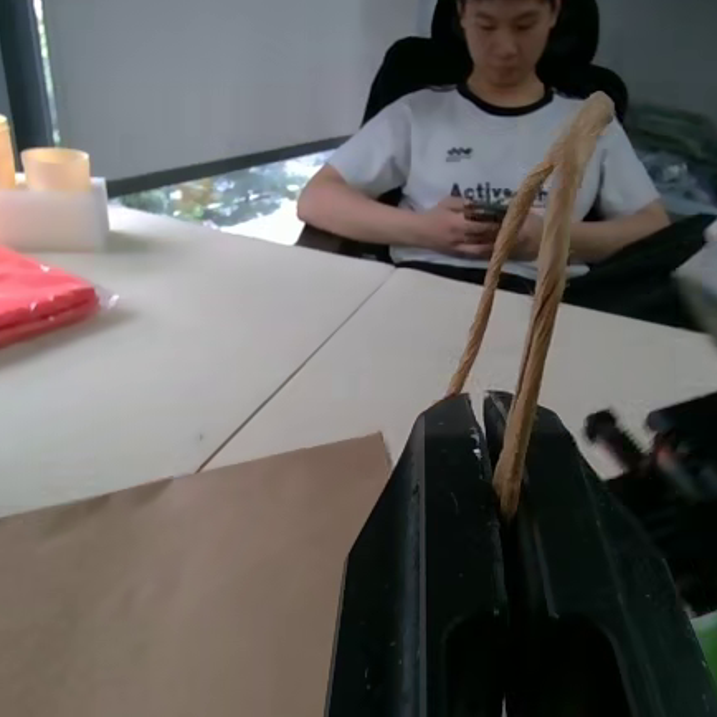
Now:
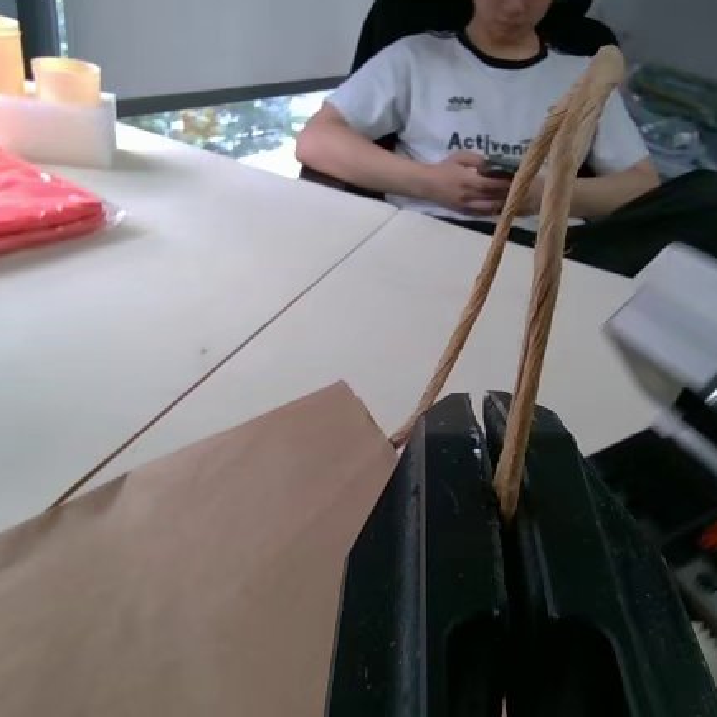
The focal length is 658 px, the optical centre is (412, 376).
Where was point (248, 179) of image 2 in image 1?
[243, 249]
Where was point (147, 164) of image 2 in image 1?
[140, 244]
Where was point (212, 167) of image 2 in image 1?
[206, 241]
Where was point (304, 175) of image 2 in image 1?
[302, 239]
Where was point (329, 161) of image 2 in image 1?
[328, 219]
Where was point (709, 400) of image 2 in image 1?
moved
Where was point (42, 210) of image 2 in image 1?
[33, 301]
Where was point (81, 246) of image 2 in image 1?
[74, 335]
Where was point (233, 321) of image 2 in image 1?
[232, 400]
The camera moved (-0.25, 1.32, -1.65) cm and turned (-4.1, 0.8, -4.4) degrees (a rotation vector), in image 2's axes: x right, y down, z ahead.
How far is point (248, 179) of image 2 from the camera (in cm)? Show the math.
In image 1: (243, 249)
Lens distortion: small
Without the rotation = (243, 249) rotated by (4.1, -0.8, 4.4) degrees = (242, 186)
Disparity in y = 186 - 179 = 7 px, too small to triangulate
Depth ~ 70.6 cm
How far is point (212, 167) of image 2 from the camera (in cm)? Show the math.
In image 1: (206, 241)
Lens distortion: small
Without the rotation = (206, 241) rotated by (4.1, -0.8, 4.4) degrees = (205, 174)
Disparity in x = 205 - 212 = -7 px, too small to triangulate
Depth ~ 71.2 cm
